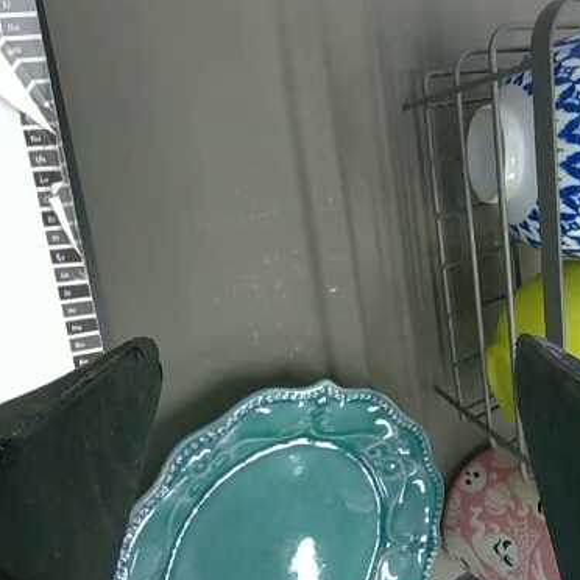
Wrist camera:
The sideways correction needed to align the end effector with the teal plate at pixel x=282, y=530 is 0.027 meters to the left.
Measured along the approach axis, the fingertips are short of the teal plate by 0.023 meters.
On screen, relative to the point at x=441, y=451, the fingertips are higher.
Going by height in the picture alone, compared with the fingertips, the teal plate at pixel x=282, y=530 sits lower.
